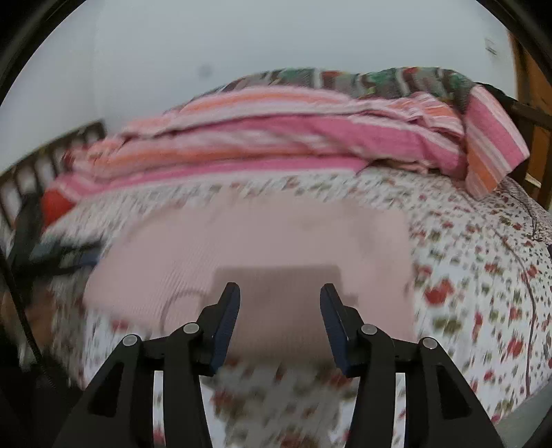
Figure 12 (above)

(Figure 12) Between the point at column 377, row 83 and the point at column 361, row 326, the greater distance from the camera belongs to the point at column 377, row 83.
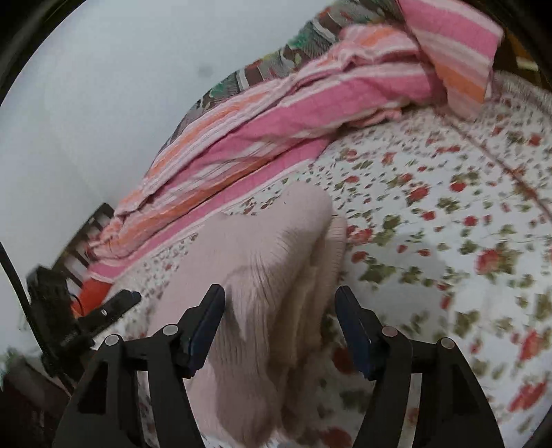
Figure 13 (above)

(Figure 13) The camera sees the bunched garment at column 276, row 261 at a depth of twelve centimetres.
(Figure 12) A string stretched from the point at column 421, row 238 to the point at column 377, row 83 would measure fifty-three centimetres.
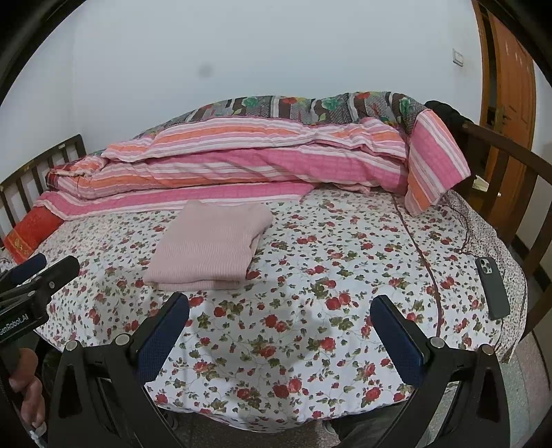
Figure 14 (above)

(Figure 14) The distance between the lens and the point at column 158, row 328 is eight centimetres.
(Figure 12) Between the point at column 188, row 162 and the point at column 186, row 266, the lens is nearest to the point at column 186, row 266.
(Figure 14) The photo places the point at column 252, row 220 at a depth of forty-one centimetres.
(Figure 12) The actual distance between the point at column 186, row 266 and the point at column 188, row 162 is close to forty-three centimetres.
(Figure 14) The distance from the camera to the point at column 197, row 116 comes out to sixty-two centimetres.
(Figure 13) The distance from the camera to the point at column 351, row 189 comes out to twenty-five centimetres.
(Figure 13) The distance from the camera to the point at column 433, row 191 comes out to seventeen centimetres.
